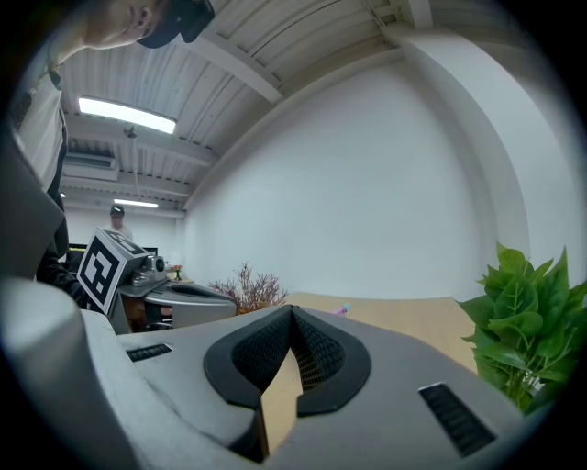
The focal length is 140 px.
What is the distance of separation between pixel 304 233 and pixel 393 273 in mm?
620

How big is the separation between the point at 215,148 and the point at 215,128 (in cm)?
44.9

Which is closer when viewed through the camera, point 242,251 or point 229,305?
point 229,305

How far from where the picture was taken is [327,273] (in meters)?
0.873

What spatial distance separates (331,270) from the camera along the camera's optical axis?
33.85 inches

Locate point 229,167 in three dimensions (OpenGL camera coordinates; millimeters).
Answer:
(-947, 958, -1810)

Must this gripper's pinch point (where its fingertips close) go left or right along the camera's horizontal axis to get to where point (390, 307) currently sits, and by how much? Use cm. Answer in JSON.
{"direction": "right", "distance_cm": 48.2}

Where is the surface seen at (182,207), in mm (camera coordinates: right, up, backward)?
(-3215, 724, -3335)

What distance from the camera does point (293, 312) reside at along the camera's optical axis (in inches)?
3.89

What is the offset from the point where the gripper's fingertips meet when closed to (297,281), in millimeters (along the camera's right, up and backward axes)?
(30, -307, -891)

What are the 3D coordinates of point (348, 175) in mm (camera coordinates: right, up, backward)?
(361, 379, -845)

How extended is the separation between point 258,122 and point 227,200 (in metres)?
1.103

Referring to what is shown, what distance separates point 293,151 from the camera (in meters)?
1.141

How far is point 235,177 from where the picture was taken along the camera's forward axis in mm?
1673

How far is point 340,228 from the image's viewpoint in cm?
85.4

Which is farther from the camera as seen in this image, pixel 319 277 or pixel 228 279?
pixel 228 279

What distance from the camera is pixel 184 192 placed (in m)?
2.985

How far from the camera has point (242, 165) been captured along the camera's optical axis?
1602mm

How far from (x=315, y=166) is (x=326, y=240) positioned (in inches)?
22.37

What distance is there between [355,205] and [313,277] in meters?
0.556

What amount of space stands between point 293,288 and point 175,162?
11.523 ft

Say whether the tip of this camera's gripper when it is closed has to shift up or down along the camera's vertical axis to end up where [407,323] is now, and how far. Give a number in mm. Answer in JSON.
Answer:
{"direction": "down", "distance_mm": 309}

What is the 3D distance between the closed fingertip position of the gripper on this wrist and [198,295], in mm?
144

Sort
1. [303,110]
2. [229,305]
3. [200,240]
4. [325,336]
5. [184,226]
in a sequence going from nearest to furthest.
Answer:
[325,336] → [229,305] → [303,110] → [200,240] → [184,226]

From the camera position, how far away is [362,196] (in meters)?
0.788

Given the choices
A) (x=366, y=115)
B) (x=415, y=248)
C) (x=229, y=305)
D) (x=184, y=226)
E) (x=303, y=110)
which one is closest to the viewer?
(x=229, y=305)

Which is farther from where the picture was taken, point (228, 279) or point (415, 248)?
point (228, 279)
